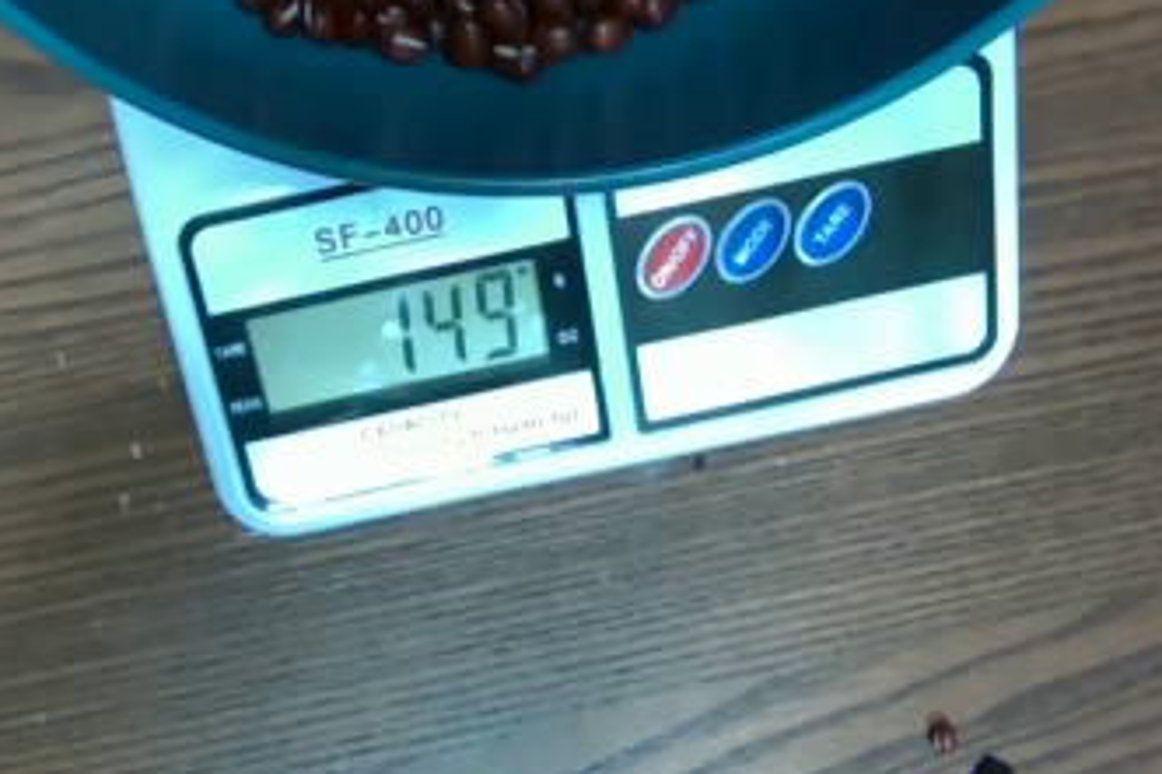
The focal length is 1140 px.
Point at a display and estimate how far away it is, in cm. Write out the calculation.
Position in the image: (453, 323)
Opposite edges: (257, 364), (541, 306)
Apparent size = √((541 − 257)² + (364 − 306)²) = 290 px
Real size ≈ 5.2 cm
Depth = focal length × real size / apparent size = 1140 × 5.2 / 290 = 20.4 cm
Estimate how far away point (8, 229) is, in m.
0.216
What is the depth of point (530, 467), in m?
0.215
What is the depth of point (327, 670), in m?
0.238
